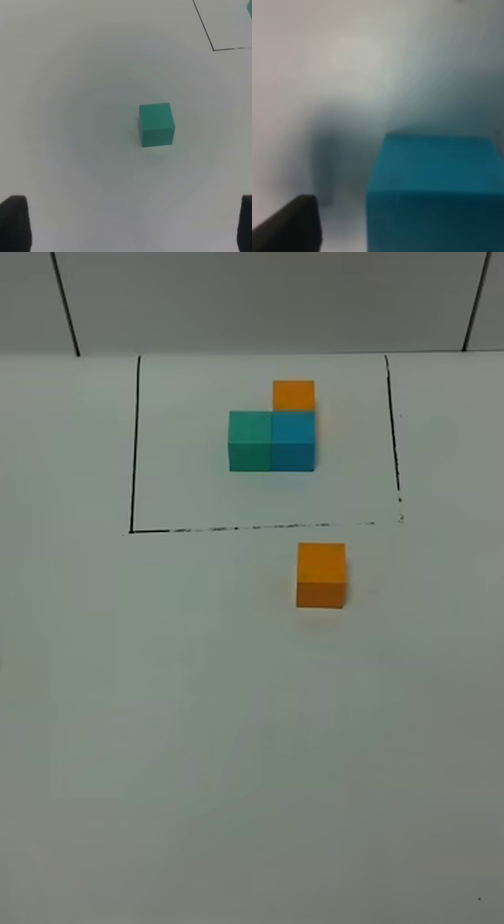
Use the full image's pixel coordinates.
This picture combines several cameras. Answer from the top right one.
Q: What's the planar correction from the current tool axis to the blue block at (442,192)?
A: Right by 0.1 in, up by 0.8 in.
